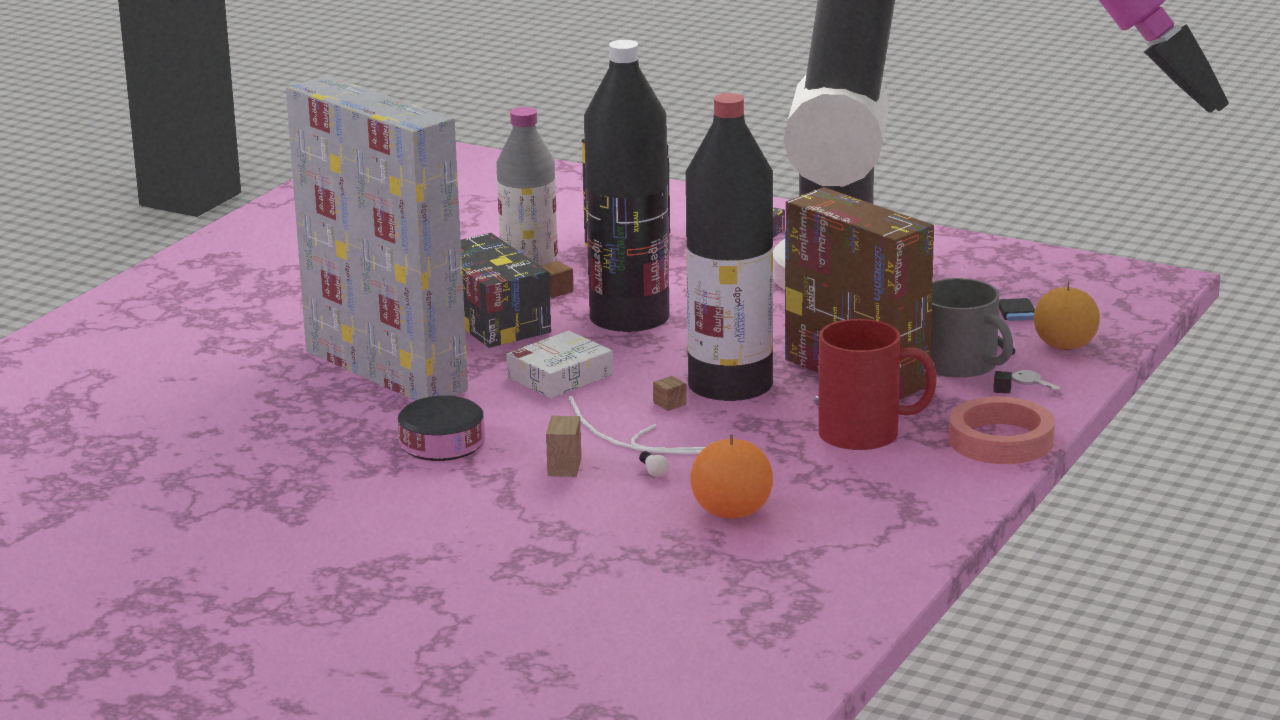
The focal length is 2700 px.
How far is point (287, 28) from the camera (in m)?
6.672
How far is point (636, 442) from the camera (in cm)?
267.9
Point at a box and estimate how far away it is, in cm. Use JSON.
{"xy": [503, 292], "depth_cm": 287.7}
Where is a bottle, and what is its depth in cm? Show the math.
Position in the image: (626, 198)
Endpoints: (624, 40), (628, 331)
Size in the image = sqrt((628 - 624)^2 + (331 - 40)^2) = 291 px
Real size ≈ 31.9 cm
Depth = focal length * real size / size in the image = 2700 * 31.9 / 291 = 296.0 cm
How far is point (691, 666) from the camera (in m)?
2.287
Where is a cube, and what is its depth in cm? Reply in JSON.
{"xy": [559, 278], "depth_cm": 301.0}
